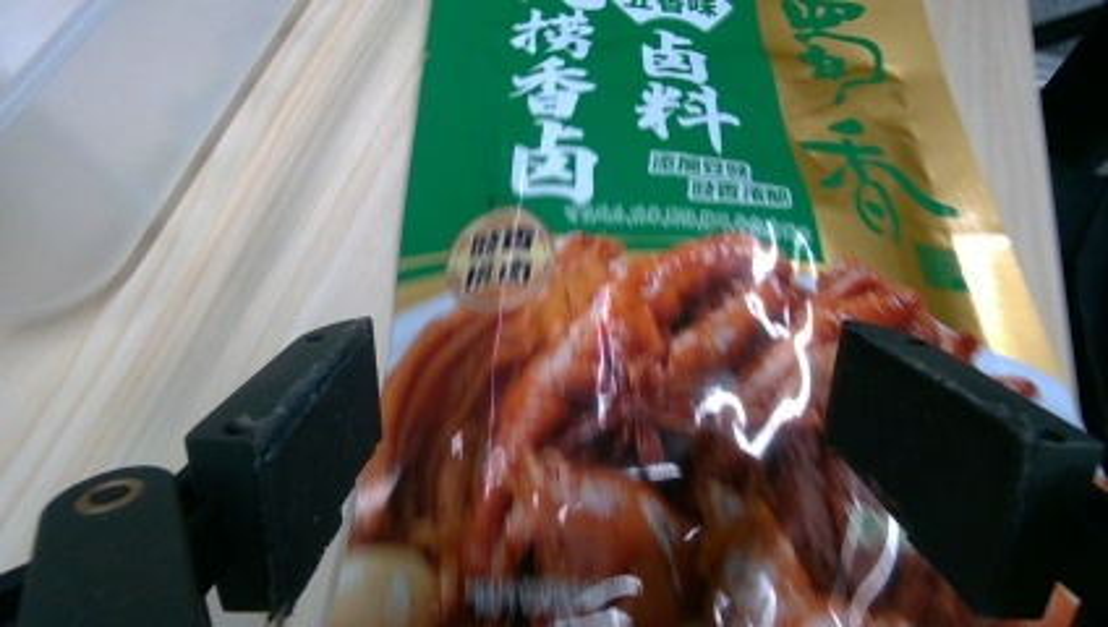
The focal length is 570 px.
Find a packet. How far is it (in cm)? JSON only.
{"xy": [699, 189], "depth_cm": 14.3}
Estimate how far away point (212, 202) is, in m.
0.143
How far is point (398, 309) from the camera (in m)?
0.133
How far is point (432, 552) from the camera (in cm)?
10.9
